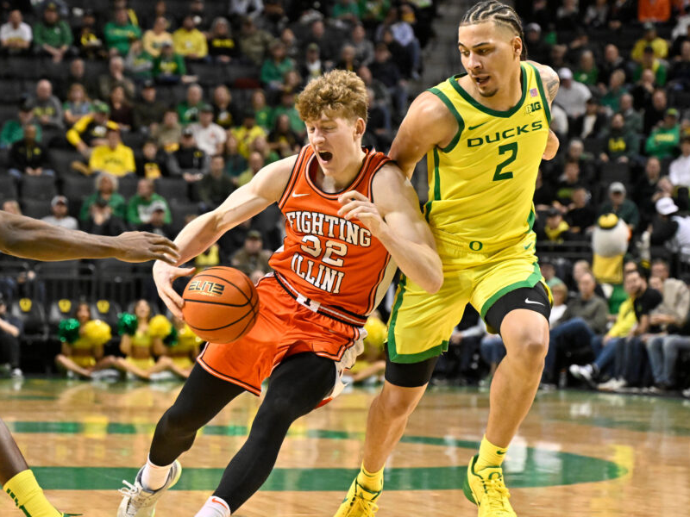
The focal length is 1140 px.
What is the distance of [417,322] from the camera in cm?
512

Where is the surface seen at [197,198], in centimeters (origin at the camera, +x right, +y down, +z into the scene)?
(-210, -85, 1618)

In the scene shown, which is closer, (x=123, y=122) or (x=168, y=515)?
(x=168, y=515)

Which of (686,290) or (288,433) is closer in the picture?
(288,433)

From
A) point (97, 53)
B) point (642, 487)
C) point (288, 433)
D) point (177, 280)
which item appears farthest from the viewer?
point (97, 53)

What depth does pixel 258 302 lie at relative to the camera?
475cm

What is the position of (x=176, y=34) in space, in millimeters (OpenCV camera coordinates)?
(-2741, -3639, 18519)

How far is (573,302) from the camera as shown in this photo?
1468cm

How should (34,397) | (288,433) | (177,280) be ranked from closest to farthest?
(288,433), (34,397), (177,280)

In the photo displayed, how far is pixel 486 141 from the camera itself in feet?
16.8

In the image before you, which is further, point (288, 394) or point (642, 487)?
point (642, 487)

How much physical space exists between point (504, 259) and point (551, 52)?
15.1 metres

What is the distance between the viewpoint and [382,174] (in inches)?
191

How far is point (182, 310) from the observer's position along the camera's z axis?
4.64 m

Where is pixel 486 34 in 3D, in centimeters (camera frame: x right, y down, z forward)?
(63, -99, 503)

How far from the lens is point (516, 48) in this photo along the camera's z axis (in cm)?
517

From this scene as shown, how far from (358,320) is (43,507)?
150 cm

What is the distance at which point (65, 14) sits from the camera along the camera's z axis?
18.4 meters

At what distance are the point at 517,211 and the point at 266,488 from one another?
2.16 meters

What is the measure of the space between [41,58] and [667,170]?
9.59 m

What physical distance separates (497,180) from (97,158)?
38.6ft

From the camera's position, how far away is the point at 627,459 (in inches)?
304

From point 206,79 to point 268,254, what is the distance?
4868 millimetres
